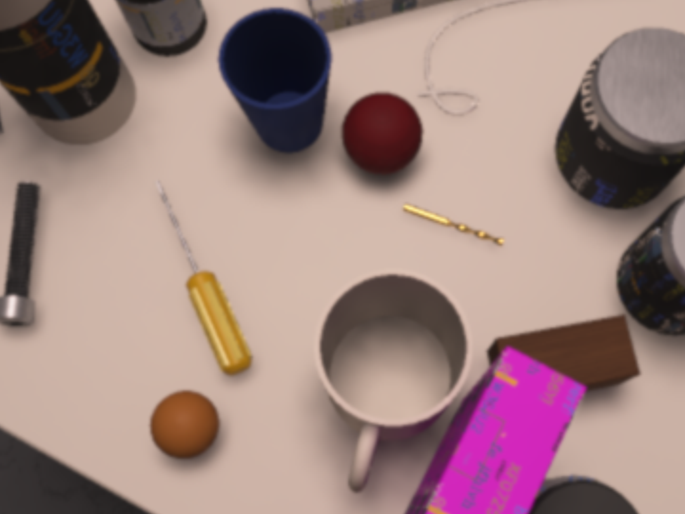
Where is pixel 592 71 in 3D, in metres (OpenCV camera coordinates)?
(0.158, -0.118, 0.519)

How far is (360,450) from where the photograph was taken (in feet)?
1.49

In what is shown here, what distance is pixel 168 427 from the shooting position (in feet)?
1.69

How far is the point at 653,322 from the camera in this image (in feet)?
1.77

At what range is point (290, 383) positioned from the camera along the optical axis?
0.56 m

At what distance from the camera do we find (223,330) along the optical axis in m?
0.55

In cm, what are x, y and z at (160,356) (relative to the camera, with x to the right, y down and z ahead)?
(-12.2, 6.7, 57.0)

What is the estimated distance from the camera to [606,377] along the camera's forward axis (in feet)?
1.66

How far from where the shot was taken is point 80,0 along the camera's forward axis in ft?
1.68

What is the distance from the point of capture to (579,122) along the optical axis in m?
0.53

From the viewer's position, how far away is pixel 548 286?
1.882 feet
